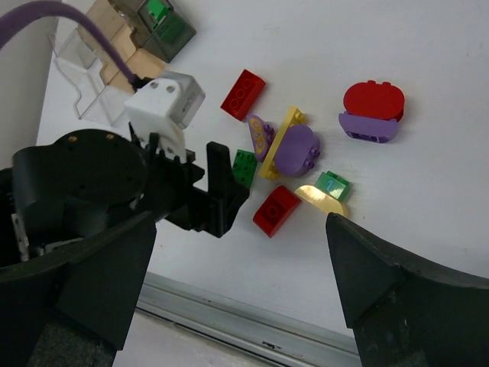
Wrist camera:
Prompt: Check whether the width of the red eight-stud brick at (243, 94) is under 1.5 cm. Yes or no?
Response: No

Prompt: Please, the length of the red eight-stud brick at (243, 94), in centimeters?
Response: Approx. 6.5 cm

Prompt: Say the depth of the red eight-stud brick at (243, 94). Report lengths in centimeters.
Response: Approx. 41.1 cm

